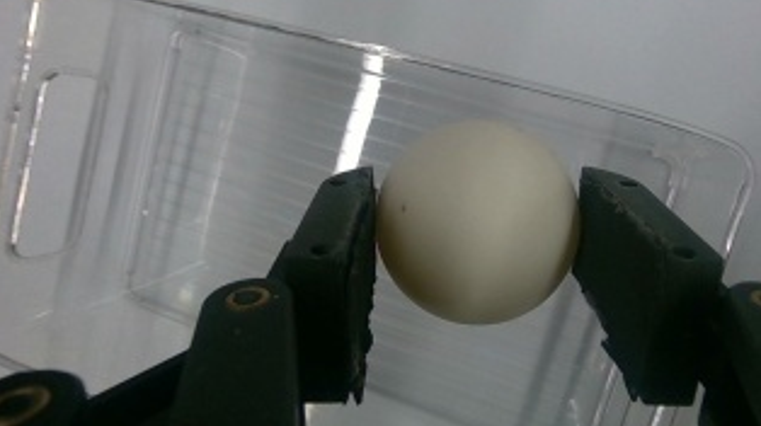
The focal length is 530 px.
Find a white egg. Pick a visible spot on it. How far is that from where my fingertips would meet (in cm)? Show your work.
Where the fingertips would meet: at (479, 206), depth ~ 11.2 cm
White egg: at (478, 199), depth ~ 9.3 cm
Ahead = object depth - fingertip depth = 9.3 - 11.2 = -1.9 cm
Right of the fingertips ~ -0.2 cm
Down from the fingertips ~ -0.2 cm
Total distance = sqrt(ahead**2 + right**2 + down**2) = sqrt((-1.9)**2 + (-0.2)**2 + (-0.2)**2) = 1.9 cm
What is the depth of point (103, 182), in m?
0.283
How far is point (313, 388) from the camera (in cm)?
7.6
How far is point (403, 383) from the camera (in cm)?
25.0
